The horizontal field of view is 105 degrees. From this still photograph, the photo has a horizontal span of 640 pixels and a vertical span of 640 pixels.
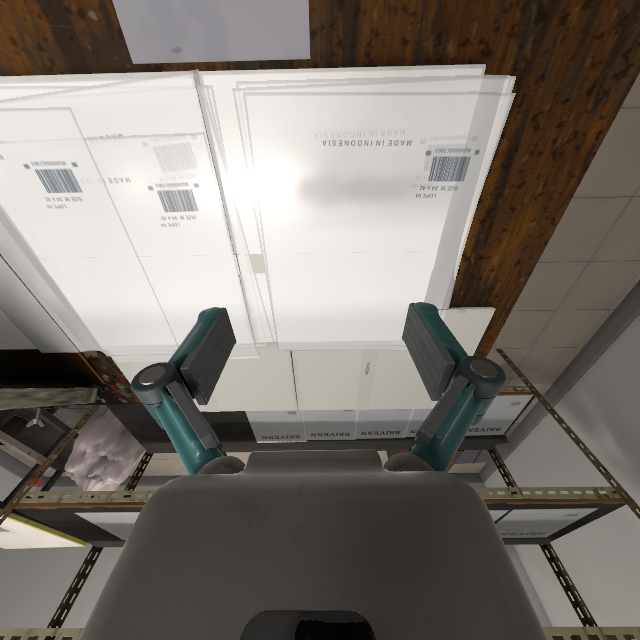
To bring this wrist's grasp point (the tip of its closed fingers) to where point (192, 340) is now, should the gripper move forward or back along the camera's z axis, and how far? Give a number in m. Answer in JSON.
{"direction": "back", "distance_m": 0.030}

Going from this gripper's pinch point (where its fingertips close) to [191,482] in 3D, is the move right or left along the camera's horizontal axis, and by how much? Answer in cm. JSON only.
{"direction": "left", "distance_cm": 2.6}

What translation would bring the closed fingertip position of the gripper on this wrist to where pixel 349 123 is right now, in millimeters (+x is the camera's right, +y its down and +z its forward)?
(39, -254, 177)

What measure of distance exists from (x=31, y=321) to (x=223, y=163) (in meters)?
0.54

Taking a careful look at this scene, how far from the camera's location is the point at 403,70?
11.28 inches

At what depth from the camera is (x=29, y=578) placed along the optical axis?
7.017 ft

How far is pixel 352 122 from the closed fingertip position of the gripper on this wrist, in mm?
314

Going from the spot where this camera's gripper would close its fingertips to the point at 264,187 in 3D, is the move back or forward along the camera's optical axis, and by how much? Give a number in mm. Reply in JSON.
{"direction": "forward", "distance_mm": 219}

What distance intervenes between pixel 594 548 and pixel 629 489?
1.787 ft

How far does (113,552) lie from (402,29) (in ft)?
12.38

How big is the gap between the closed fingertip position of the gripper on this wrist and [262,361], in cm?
46.7

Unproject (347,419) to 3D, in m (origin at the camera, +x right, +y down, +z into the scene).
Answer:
(0.168, 0.609, 1.490)

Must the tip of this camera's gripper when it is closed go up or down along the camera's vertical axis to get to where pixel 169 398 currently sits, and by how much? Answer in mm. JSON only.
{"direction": "down", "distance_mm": 26}

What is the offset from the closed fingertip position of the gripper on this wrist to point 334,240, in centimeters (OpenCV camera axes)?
(2.5, -13.2, 26.2)

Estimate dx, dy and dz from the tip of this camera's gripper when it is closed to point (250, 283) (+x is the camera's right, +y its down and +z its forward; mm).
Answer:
(-126, -68, 308)

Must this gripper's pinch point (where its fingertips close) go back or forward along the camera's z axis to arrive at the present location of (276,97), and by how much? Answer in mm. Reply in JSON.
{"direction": "forward", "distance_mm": 163}

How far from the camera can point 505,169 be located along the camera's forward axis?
1.156 ft

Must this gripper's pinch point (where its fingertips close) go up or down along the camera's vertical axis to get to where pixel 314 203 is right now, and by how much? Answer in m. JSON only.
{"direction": "up", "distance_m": 0.177}

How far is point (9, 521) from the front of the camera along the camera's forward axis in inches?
50.86

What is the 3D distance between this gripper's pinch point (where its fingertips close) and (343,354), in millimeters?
434
